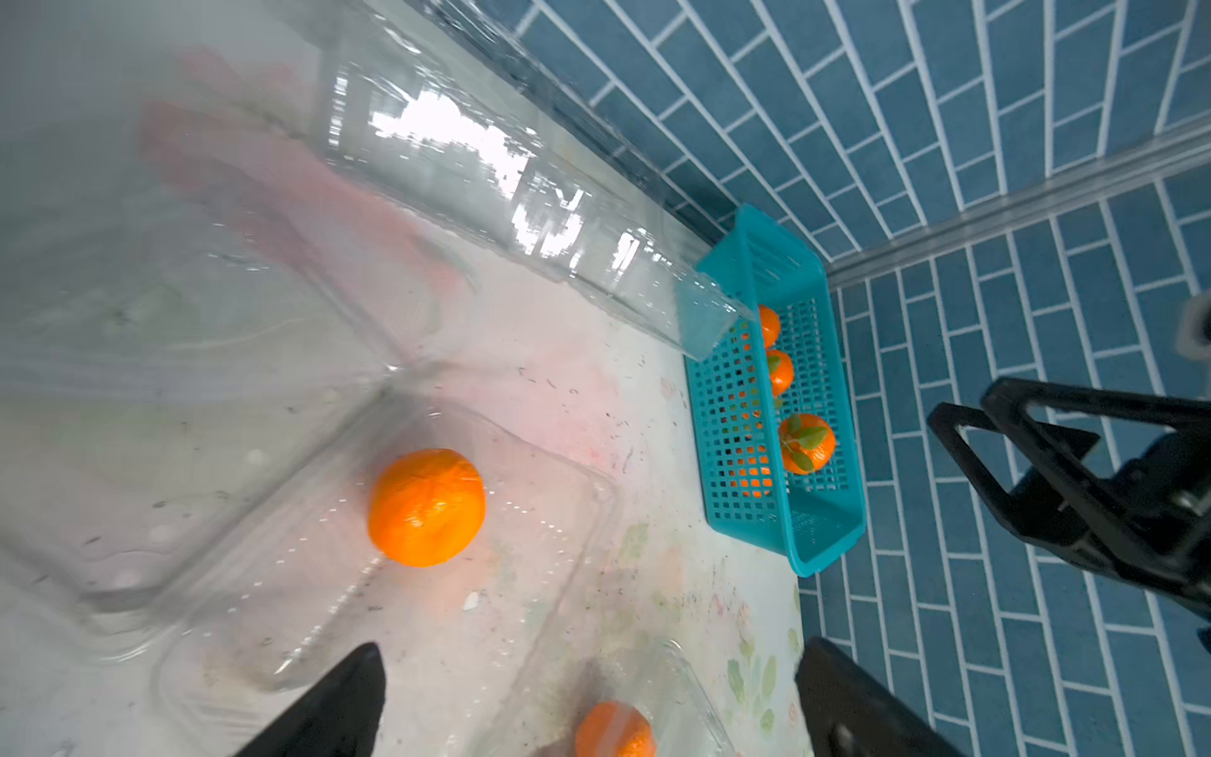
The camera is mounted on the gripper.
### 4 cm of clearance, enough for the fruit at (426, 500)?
Nope

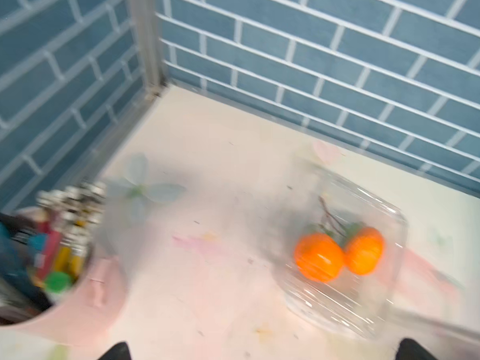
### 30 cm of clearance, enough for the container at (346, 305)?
Yep

